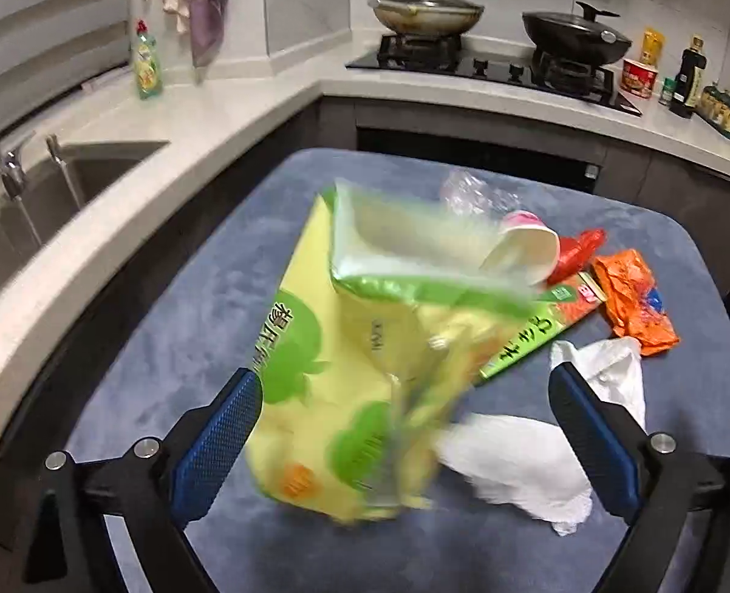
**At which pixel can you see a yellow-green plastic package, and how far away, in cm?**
<351, 365>, 14.3 centimetres

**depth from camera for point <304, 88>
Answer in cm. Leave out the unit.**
69.1

